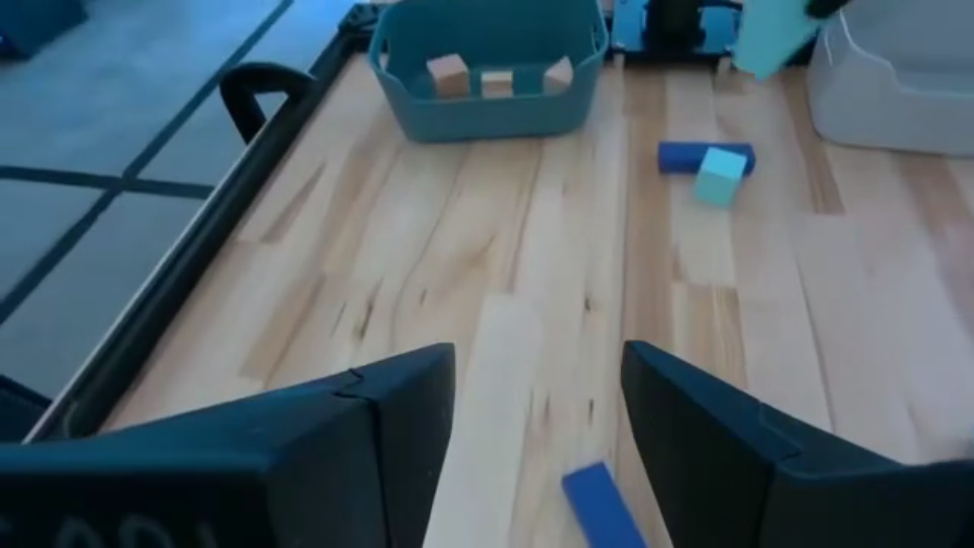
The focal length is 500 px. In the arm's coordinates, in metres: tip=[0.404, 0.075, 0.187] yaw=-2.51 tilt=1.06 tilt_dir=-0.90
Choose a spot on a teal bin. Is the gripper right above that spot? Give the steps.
Teal bin: at (487, 104)
Going straight down, the gripper lands: below the picture
Error right in the picture ≈ -0.023 m
Error up in the picture ≈ 0.335 m
Picture right, in the arm's axes = (cos(yaw), sin(yaw)) = (cos(-2.51), sin(-2.51)) = (-0.807, -0.590)
Picture up, in the arm's axes = (-sin(yaw), cos(yaw)) = (0.590, -0.807)
Move = error right × picture right + error up × picture up = -0.023 × (-0.807, -0.590) + 0.335 × (0.590, -0.807) = (0.216, -0.257) m
Target = tip + move = (0.404, 0.075) + (0.216, -0.257) = (0.620, -0.182) m
Distance to move = √(0.216² + (-0.257)²) = 0.336 m
Lined up (within 0.02 m)? 0.336 ≥ 0.02, so no
